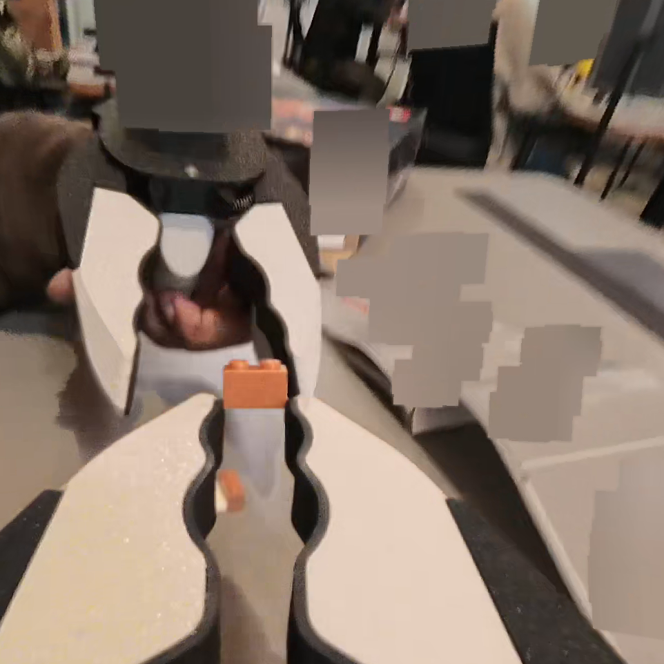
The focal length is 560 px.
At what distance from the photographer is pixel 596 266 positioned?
0.60 metres

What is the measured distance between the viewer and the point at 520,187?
2.735 feet

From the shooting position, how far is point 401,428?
1.049 ft

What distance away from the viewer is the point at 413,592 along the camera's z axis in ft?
0.24

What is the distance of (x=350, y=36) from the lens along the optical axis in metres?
4.20

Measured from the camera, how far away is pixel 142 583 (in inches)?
2.75

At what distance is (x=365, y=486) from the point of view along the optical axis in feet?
0.32

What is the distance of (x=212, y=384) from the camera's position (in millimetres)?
327
